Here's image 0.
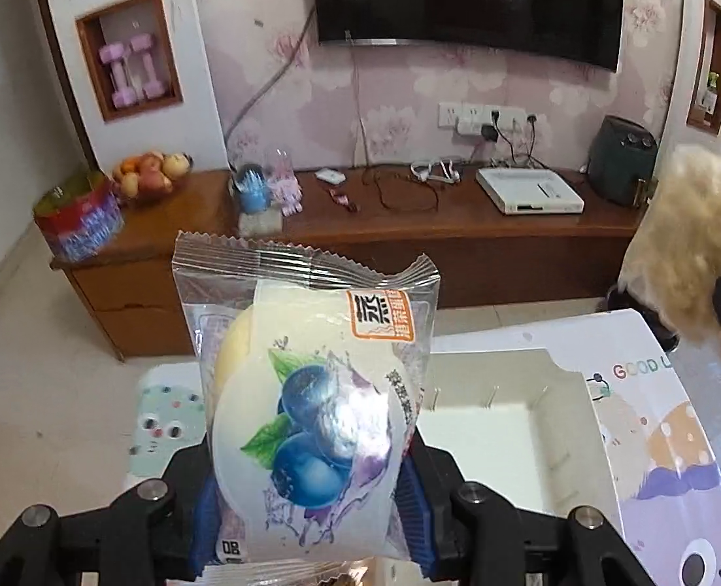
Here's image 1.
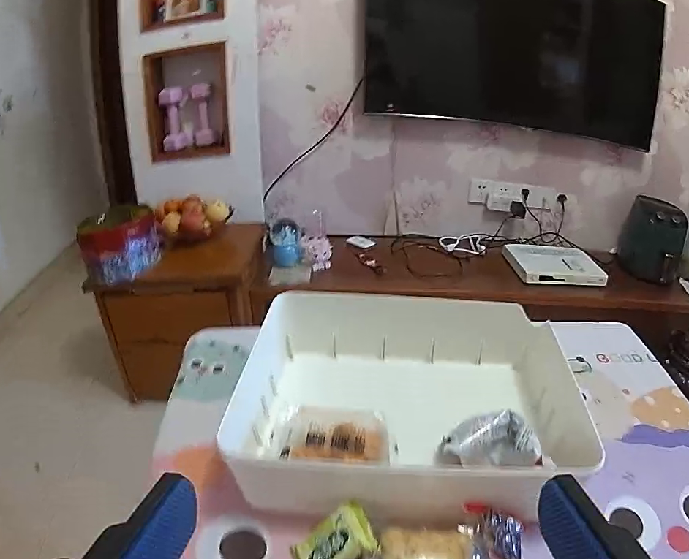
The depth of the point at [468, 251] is 1.557 m.
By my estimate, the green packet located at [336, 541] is 0.297 m from the camera.
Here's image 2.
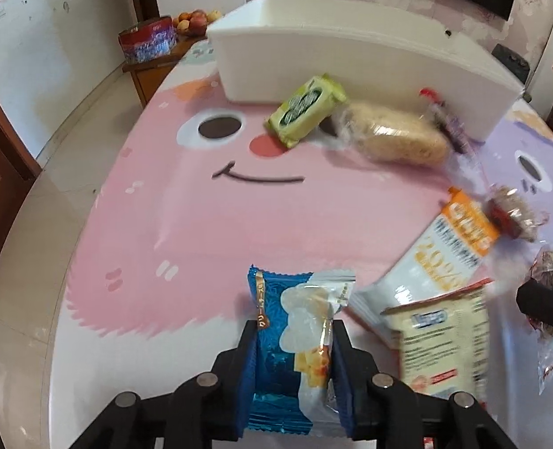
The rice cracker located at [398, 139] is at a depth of 0.187 m.
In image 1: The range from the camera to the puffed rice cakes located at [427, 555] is 0.287 m.
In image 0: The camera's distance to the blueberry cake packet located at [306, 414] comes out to 0.084 m.
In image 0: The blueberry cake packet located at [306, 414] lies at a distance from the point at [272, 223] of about 1.122 m.
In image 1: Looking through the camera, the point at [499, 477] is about 0.293 m away.
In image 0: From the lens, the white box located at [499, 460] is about 0.347 m away.
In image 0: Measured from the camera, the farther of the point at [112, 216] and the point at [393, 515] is the point at [112, 216].
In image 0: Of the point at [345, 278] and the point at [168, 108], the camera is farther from the point at [168, 108].
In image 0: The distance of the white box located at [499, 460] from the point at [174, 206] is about 1.044 m.
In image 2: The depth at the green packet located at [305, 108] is 0.206 m.
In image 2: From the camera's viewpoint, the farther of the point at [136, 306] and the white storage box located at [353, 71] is the white storage box located at [353, 71].
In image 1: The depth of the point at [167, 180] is 1.454 m.
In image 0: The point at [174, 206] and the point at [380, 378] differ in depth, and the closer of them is the point at [380, 378].
